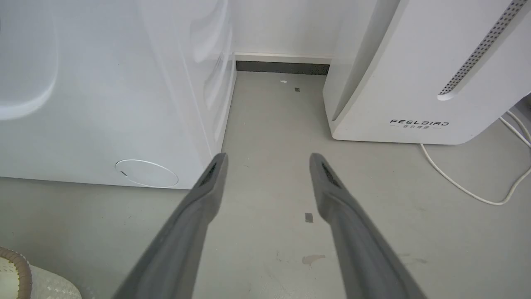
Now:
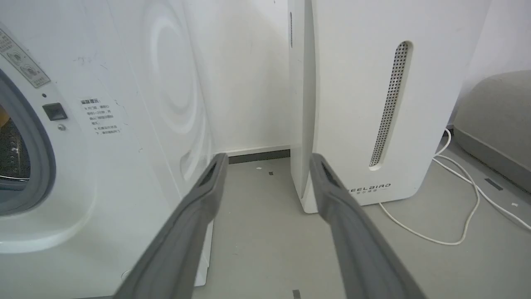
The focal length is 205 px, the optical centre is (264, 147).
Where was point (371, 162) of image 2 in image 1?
[442, 91]
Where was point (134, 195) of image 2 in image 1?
[118, 50]
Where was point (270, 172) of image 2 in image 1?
[297, 89]
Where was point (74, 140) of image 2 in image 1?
out of view
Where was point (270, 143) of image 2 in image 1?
[304, 52]
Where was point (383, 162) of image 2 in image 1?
[456, 93]
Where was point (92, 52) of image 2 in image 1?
out of view
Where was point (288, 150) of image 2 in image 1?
[326, 66]
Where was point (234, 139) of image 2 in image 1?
[261, 38]
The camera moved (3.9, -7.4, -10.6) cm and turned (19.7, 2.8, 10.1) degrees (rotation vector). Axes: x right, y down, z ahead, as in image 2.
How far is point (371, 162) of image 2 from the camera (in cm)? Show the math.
Same point in image 1: (442, 91)
Lens distortion: too large to triangulate
Estimated depth ≈ 55.4 cm
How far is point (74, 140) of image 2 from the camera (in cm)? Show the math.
Same point in image 1: out of view, so can't triangulate
Estimated depth ≈ 27.6 cm
